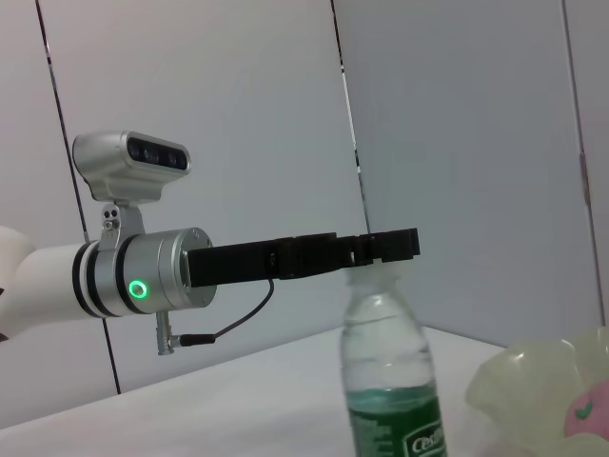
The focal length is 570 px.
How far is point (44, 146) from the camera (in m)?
0.718
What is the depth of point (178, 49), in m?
0.779
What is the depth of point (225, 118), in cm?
80.9
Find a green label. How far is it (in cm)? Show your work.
Position in the image: (388, 430)
Edge pixels: (355, 439), (442, 427)
Size in pixels = √((442 - 355)² + (439 - 427)²) = 88 px
Physical size ≈ 5.4 cm
Depth = focal length · physical size / size in pixels = 570 · 5.4 / 88 = 35.0 cm
